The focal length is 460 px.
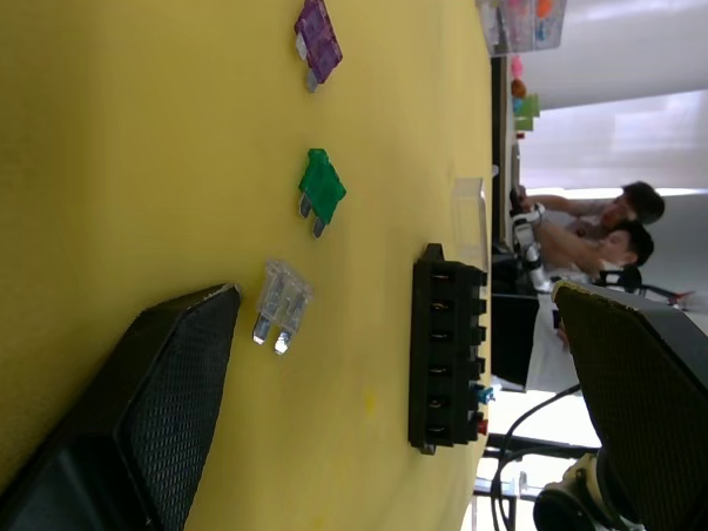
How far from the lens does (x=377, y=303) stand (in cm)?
18.0

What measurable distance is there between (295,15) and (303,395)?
98mm

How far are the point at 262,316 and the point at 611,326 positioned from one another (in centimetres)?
6.9

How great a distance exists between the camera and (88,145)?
6.2 cm

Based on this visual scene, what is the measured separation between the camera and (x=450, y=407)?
22.9 cm

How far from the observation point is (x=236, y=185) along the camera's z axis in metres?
0.094

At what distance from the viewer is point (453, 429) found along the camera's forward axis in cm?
22.8

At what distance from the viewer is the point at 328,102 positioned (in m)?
0.134

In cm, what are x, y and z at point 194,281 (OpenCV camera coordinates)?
(-2.9, 0.3, 8.3)

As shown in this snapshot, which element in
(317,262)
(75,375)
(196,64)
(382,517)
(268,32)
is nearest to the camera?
(75,375)

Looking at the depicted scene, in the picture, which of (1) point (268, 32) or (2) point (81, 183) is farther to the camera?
(1) point (268, 32)

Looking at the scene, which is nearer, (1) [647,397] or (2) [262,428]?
(1) [647,397]

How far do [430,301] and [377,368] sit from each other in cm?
6.0

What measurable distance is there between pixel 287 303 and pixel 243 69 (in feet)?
0.174

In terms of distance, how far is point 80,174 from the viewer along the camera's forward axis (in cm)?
6.1

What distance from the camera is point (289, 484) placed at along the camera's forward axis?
0.380 ft

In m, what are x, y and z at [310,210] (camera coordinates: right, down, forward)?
(-0.012, -0.015, 0.125)

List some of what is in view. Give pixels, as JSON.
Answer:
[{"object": "clear cover", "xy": [470, 220]}]
